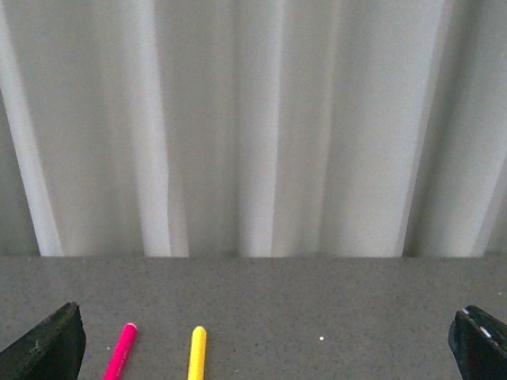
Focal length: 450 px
Query: Tell me the up/down offset of the pink pen at column 112, row 374 relative to the end effector's line of sight in the wrist image. Answer in centimetres.
Result: Approximately 29.2 centimetres down.
Query: How far away does the pink pen at column 112, row 374 sit from the point where this was shot? Answer in centimetres.
Result: That's 44.9 centimetres.
Query: The pink pen at column 112, row 374 — left of the gripper or not?
Result: yes
